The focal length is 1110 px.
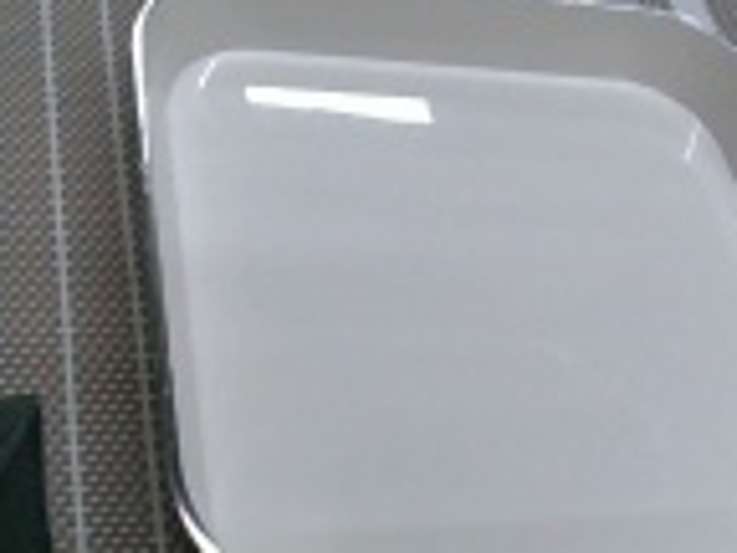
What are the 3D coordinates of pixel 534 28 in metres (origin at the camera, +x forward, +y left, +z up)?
(0.273, -0.040, 0.059)

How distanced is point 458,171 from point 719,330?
0.218 ft

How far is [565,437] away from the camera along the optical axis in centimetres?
21.1

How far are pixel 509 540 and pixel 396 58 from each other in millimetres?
123

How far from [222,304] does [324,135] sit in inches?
2.09

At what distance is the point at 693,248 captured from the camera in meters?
0.253

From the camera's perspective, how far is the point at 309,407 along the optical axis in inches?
7.90

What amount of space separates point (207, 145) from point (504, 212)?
0.065 meters

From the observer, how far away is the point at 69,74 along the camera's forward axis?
0.238 meters

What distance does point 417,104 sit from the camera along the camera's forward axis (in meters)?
0.259

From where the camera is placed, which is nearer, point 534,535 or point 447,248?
point 534,535

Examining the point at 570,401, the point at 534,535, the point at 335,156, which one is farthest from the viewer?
the point at 335,156

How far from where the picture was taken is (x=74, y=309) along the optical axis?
0.201 metres

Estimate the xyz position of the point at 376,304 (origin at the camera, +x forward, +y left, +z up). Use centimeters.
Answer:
(21.9, -0.2, -0.6)

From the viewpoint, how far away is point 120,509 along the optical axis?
0.588 ft

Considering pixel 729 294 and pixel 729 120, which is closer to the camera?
pixel 729 294

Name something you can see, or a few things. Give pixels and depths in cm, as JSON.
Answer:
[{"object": "dish", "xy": [493, 325], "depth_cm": 22.4}]

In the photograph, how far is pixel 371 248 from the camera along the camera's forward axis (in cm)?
22.8
